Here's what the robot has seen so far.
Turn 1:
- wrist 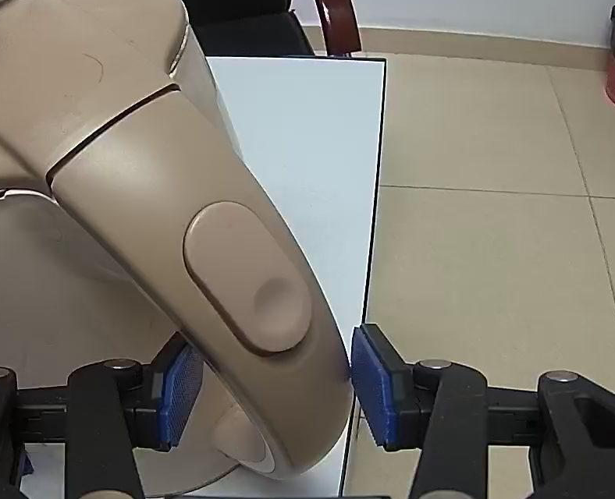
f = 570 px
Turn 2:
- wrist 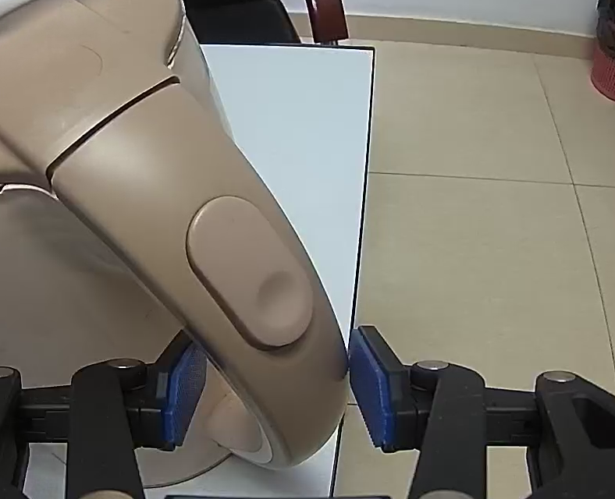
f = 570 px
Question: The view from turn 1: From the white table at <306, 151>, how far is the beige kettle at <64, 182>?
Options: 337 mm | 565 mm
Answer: 337 mm

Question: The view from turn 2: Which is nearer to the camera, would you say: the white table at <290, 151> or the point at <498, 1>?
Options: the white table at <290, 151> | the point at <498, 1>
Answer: the white table at <290, 151>

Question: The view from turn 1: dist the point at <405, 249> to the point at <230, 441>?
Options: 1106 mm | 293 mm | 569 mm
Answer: 1106 mm

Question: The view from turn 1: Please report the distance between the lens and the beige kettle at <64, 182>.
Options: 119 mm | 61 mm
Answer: 119 mm

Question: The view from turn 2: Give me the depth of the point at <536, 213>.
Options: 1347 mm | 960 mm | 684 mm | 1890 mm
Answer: 1347 mm

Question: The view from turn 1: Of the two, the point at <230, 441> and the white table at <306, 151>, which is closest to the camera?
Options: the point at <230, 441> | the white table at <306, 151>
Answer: the point at <230, 441>

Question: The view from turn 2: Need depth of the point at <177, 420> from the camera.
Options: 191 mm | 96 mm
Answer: 96 mm

